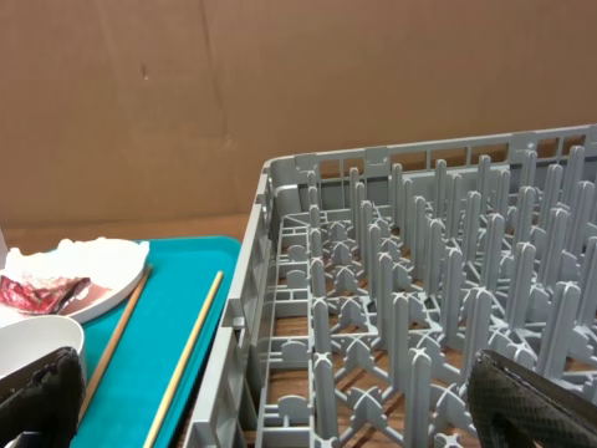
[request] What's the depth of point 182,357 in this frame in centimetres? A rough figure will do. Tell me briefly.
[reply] 35 cm from the camera.
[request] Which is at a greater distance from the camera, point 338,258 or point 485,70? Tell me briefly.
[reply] Point 485,70 is further.
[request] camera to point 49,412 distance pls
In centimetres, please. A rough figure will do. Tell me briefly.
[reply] 8 cm from the camera.
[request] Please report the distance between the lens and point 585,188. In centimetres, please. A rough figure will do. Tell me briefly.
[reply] Its depth is about 40 cm.
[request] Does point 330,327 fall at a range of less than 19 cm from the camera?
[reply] No
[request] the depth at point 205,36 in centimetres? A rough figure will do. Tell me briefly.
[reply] 54 cm from the camera.
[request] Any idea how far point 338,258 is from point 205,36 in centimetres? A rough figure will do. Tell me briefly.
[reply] About 35 cm apart.
